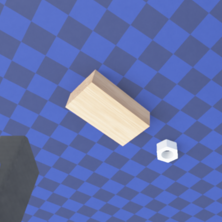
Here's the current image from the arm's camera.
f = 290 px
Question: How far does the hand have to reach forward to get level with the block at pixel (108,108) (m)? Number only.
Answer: 0.122

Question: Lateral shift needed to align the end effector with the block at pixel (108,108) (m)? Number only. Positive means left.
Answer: 0.040

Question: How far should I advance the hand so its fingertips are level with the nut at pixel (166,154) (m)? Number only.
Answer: 0.136

